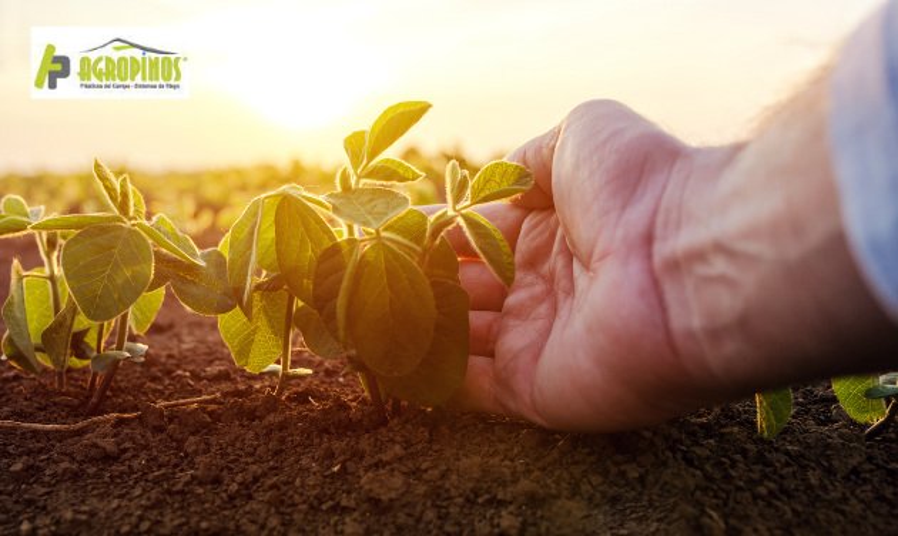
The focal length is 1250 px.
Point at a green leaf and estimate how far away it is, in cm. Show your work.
Location: (389, 311)
Edges: (384, 243), (395, 375)
Span in the image = √((395 - 384)² + (375 - 243)²) = 132 px
Real span ≈ 4.3 cm
Distance = focal length · real span / span in the image = 1250 · 4.3 / 132 = 40.7 cm
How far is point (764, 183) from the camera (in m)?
0.349
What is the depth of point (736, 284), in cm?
35.7
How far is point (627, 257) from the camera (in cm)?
40.1
